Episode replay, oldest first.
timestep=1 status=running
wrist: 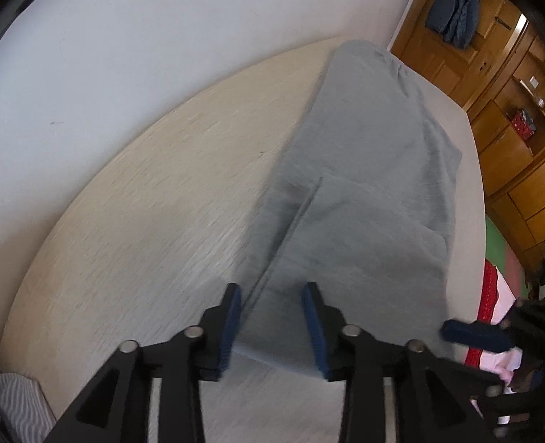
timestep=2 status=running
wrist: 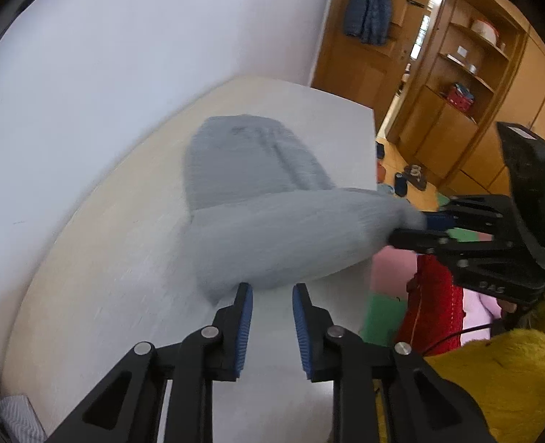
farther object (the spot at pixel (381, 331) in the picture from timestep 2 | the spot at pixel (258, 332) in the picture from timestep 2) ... spot at pixel (381, 331) in the picture from timestep 2
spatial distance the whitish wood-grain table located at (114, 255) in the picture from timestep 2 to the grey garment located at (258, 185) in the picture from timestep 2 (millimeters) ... 214
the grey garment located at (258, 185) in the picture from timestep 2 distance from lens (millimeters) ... 305
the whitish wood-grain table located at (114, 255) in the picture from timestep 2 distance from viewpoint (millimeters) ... 221
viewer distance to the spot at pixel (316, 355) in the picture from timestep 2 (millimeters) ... 67
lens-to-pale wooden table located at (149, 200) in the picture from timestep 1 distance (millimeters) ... 162
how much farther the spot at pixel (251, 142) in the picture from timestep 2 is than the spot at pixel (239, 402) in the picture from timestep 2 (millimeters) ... 195
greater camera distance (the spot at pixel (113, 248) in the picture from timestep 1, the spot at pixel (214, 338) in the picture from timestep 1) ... spot at pixel (113, 248) in the picture from timestep 1
